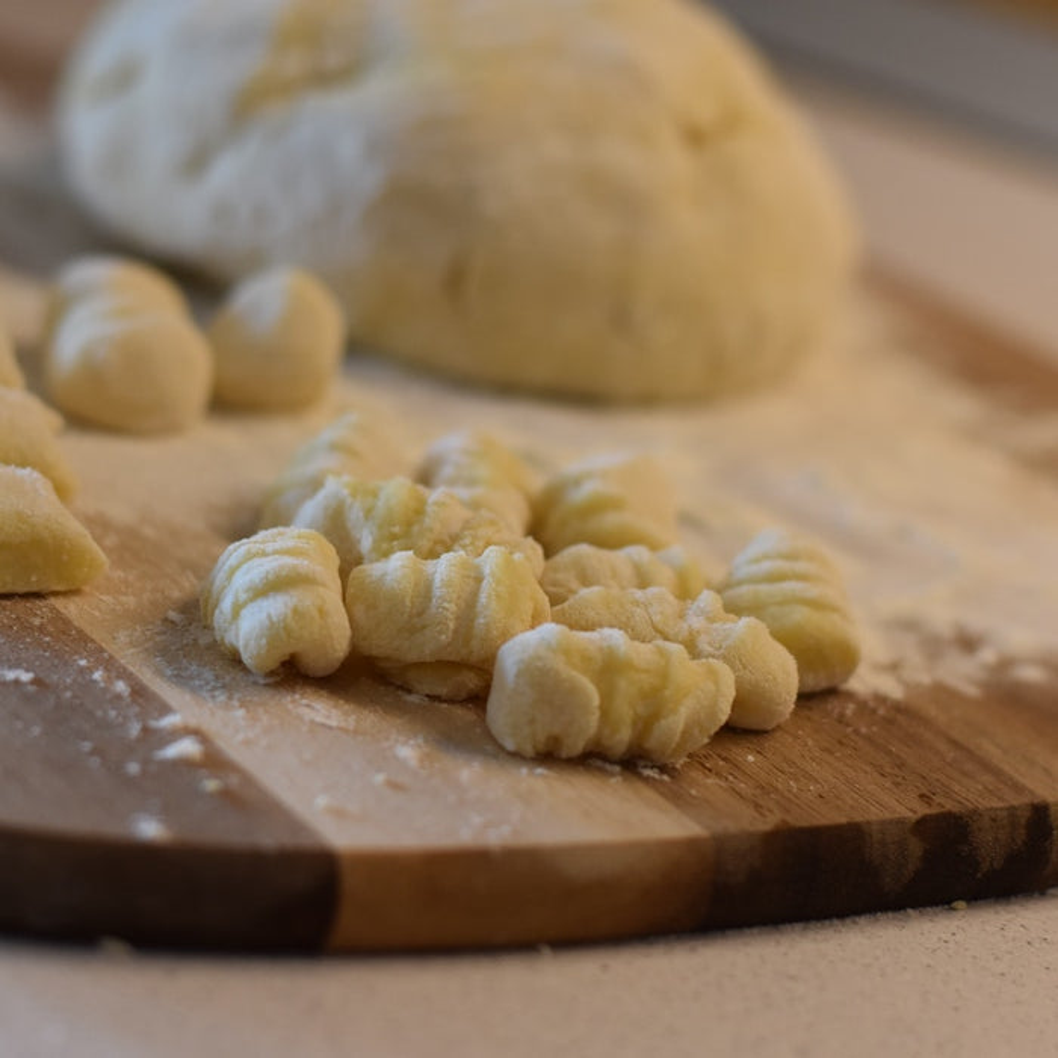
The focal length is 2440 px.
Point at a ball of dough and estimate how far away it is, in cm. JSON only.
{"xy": [129, 368], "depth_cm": 37.0}
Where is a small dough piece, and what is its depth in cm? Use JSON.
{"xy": [402, 523], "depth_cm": 32.1}
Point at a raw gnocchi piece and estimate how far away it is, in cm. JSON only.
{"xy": [603, 696], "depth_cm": 29.6}
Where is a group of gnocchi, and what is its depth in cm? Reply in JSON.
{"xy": [528, 597], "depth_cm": 30.9}
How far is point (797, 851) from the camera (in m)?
0.29
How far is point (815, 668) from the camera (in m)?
0.33
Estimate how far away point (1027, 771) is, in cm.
32.4
